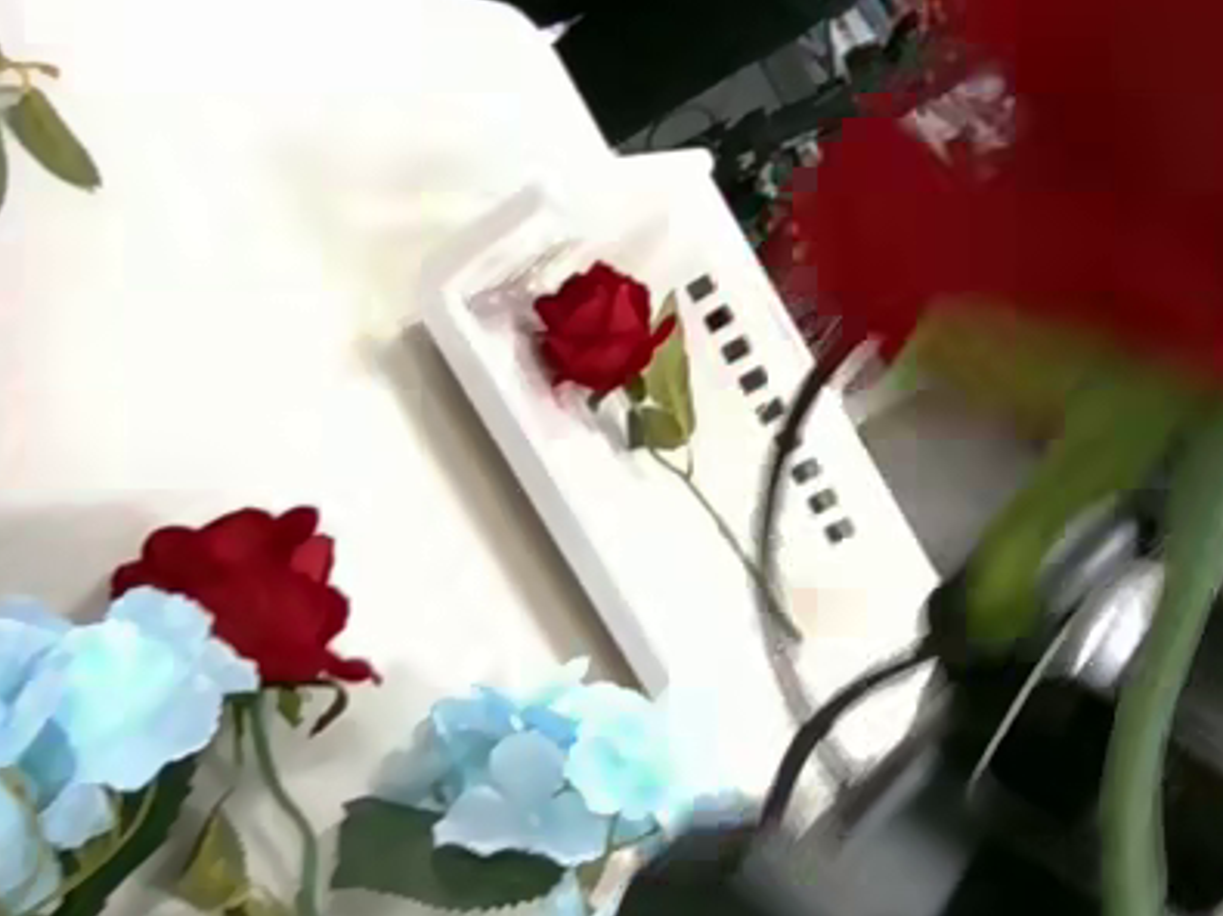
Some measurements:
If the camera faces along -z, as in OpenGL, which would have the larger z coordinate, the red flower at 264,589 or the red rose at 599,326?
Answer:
the red flower
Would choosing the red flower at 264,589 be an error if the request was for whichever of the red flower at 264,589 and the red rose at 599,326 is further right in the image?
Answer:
yes
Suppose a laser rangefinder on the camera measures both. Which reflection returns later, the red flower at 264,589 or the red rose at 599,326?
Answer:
the red rose
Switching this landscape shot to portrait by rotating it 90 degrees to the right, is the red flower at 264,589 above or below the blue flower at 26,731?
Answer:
below
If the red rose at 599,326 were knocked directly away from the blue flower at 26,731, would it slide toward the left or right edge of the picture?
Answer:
right
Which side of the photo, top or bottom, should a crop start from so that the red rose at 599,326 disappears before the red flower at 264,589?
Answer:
top
